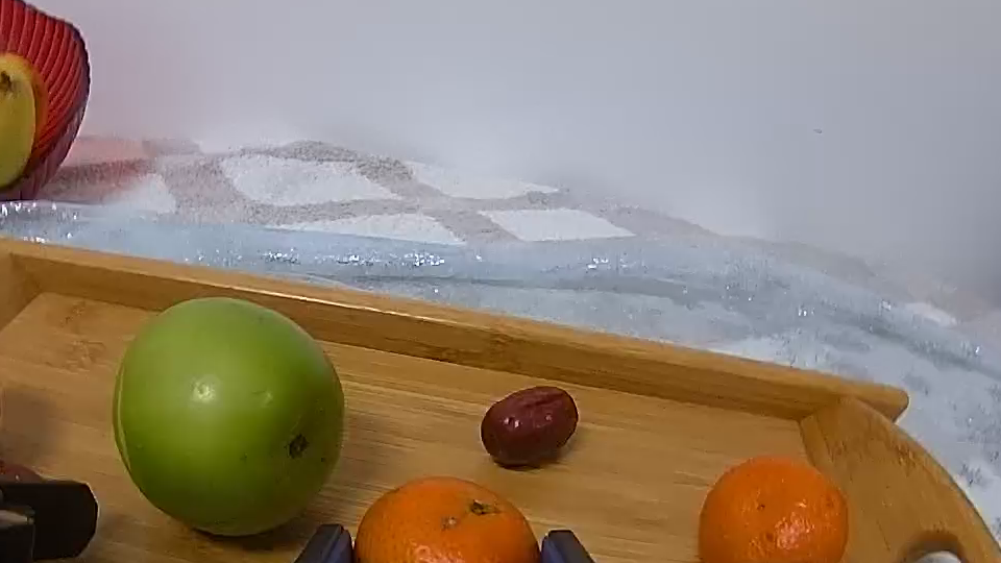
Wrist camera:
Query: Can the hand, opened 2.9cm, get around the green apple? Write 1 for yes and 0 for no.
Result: 0
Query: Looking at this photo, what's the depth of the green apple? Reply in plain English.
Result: The image puts the green apple at a depth of 16.8cm.
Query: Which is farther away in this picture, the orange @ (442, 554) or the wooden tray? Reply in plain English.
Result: Depth comparison of the orange @ (442, 554) and the wooden tray: the farther is the wooden tray.
